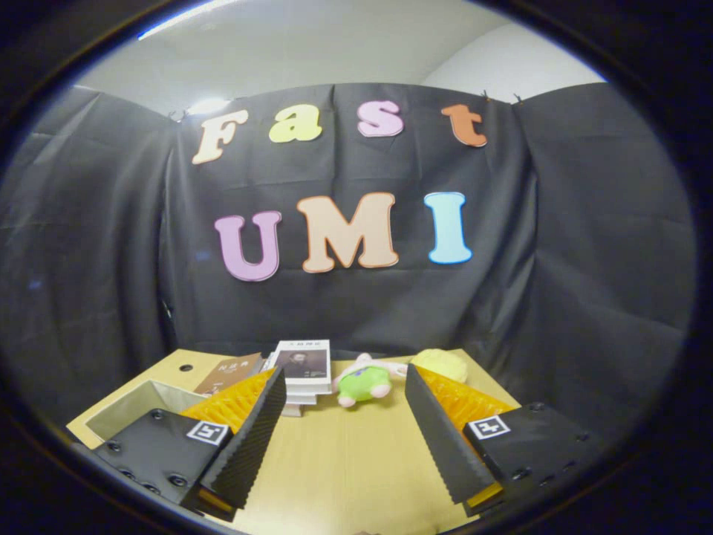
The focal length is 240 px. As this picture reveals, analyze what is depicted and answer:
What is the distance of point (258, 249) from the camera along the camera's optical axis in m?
0.909

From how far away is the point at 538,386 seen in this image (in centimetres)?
69.3

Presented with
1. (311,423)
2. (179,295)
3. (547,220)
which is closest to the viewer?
(311,423)

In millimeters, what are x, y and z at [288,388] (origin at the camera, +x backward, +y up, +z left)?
(-477, -317, 154)

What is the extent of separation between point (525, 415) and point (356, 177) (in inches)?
36.41

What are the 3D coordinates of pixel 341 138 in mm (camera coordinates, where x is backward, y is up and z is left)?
(-845, 591, 56)

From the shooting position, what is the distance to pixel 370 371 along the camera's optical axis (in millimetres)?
543

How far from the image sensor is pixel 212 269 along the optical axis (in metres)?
0.917

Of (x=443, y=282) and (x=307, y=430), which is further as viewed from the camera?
(x=443, y=282)

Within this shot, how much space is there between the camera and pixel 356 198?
0.874 meters

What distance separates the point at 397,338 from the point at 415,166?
775 mm

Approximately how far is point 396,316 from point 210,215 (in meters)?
0.926

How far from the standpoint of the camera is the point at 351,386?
529 mm

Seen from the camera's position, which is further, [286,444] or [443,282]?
[443,282]

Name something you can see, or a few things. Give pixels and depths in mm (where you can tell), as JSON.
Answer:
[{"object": "brown book", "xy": [231, 372], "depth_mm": 559}, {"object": "pale open-topped box", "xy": [139, 408]}, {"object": "wooden table", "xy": [343, 461]}]

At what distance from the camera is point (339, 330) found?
3.084ft

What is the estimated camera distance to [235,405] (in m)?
0.087

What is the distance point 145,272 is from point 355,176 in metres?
1.010
